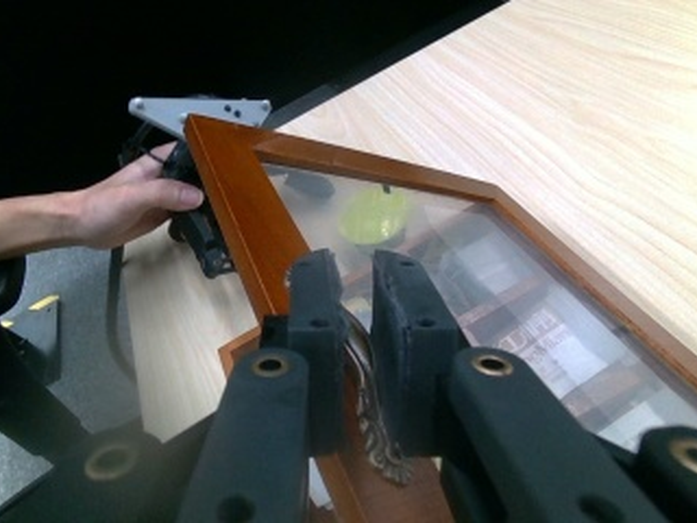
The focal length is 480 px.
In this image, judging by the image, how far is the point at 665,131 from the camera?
365 millimetres

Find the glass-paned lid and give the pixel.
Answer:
(242,205)

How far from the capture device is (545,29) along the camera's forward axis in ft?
1.586

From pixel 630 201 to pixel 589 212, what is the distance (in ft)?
0.087

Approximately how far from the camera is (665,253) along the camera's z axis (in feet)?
1.013

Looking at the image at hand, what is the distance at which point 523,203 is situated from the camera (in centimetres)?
36.3

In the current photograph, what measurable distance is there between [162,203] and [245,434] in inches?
11.97

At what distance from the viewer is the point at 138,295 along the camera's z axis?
0.425 m

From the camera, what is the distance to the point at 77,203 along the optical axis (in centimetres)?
34.1

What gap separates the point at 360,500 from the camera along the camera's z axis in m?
0.087

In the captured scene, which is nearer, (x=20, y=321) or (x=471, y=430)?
(x=471, y=430)

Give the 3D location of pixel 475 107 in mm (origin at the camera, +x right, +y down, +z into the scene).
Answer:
(116, -141, 444)

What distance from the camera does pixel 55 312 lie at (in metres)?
1.567

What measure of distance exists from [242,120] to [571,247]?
0.241 metres

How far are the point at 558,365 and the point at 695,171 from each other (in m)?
0.199

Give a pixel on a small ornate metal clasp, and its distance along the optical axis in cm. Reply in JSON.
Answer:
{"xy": [375, 419], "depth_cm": 9.8}

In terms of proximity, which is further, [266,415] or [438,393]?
[438,393]

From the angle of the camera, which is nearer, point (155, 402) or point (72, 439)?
point (155, 402)

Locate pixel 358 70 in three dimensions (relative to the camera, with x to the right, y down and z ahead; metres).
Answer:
(0.016, -0.338, 0.843)
